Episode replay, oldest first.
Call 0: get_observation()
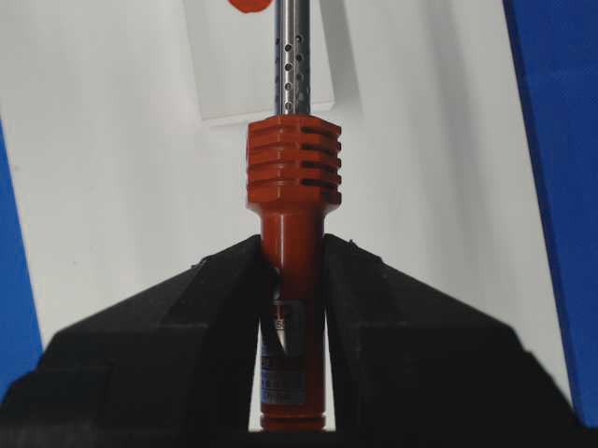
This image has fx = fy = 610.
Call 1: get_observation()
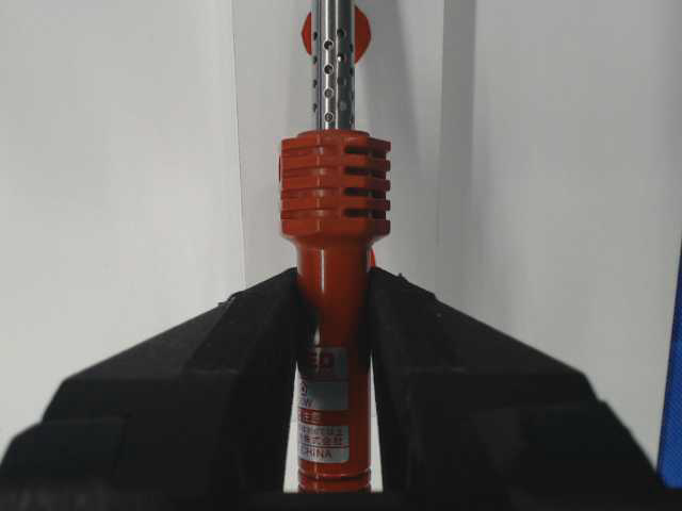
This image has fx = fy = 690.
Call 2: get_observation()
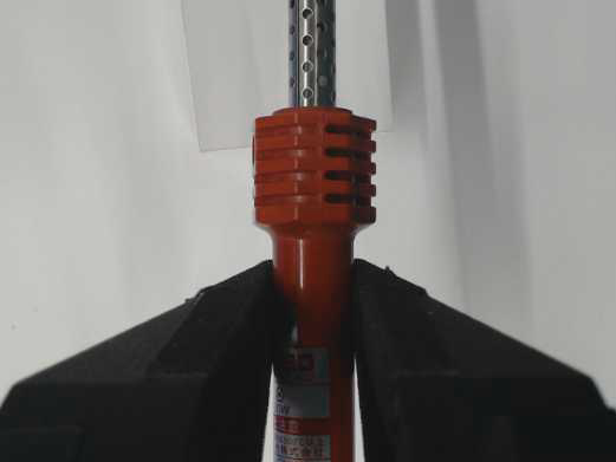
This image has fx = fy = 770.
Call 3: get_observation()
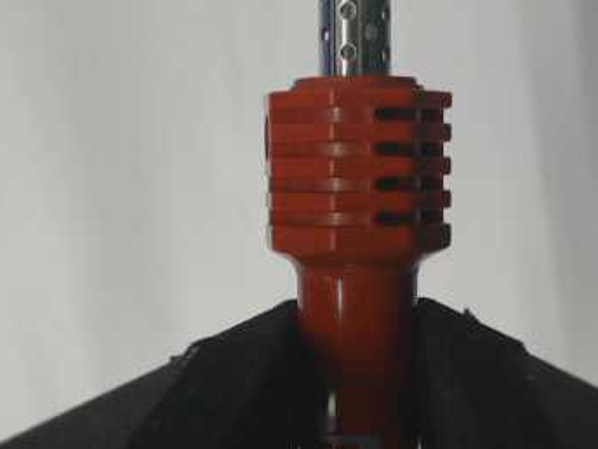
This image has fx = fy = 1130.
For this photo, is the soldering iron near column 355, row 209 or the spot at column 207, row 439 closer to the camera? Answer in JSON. {"answer": "spot at column 207, row 439"}
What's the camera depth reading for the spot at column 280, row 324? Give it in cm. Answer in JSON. {"answer_cm": 13.9}
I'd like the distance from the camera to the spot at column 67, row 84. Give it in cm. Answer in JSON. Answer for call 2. {"answer_cm": 21.6}
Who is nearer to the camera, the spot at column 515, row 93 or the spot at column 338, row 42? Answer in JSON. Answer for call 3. {"answer": "spot at column 338, row 42"}
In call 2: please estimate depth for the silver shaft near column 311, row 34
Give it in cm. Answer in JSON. {"answer_cm": 15.1}
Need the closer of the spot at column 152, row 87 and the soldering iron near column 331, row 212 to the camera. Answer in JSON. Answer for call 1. {"answer": "soldering iron near column 331, row 212"}
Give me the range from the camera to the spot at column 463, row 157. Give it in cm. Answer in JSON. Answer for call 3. {"answer_cm": 22.9}
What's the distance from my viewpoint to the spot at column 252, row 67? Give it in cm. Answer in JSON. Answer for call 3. {"answer_cm": 22.5}
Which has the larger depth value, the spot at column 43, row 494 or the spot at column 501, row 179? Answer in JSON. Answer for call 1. {"answer": "spot at column 501, row 179"}
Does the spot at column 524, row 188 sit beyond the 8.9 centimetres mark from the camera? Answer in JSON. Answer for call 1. {"answer": true}
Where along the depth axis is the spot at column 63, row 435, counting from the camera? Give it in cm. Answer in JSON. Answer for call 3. {"answer_cm": 9.6}
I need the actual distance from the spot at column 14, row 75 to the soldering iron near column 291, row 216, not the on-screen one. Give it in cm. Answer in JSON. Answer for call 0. {"answer_cm": 17.0}
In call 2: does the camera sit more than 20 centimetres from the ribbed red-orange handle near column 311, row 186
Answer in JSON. {"answer": false}
